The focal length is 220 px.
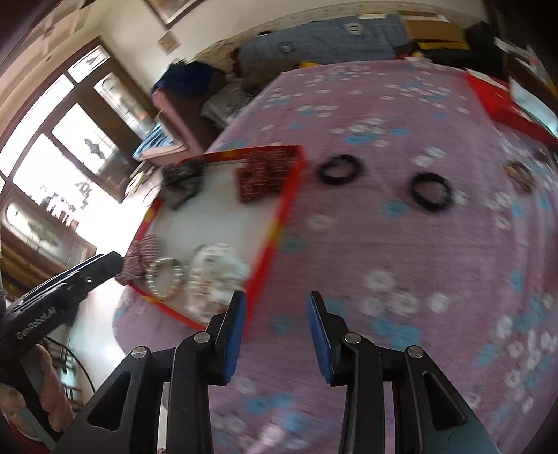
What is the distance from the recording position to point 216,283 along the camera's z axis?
0.21 m

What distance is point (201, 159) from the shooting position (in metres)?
0.34

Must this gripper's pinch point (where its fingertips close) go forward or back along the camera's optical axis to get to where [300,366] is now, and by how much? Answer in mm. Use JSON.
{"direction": "forward", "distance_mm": 44}

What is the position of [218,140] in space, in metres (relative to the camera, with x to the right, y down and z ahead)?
(-0.132, -0.232, 0.445)

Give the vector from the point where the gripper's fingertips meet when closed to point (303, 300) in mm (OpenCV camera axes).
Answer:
(27, 22, 77)

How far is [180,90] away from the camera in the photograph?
4.157 ft

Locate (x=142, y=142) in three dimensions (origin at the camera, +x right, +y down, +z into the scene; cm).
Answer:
(-215.8, -160.2, 271.7)

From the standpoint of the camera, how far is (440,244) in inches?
6.76

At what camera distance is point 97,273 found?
0.388 ft

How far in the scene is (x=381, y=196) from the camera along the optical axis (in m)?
0.23

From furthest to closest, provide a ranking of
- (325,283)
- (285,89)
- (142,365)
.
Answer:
(285,89) → (325,283) → (142,365)

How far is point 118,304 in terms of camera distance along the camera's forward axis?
314mm

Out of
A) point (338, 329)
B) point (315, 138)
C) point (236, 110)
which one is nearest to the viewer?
point (338, 329)

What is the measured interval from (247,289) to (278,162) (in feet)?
0.54

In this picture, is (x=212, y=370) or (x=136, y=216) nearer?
(x=212, y=370)

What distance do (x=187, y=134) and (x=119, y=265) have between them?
1.86 metres

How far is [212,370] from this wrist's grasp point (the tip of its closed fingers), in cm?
7.2

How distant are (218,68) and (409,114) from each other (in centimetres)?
189.9

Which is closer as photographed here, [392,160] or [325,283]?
[325,283]

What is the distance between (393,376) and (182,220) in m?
0.35

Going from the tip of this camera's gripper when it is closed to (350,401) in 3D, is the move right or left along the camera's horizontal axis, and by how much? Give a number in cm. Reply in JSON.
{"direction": "right", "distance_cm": 2.1}

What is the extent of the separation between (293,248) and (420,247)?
0.14 metres

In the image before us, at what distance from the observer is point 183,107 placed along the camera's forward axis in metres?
1.39

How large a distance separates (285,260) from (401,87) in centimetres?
45.8

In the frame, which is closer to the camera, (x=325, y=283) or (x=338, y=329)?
(x=338, y=329)

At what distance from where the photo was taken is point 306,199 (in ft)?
0.88

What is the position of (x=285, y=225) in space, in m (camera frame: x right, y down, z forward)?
(0.012, -0.019, 0.258)
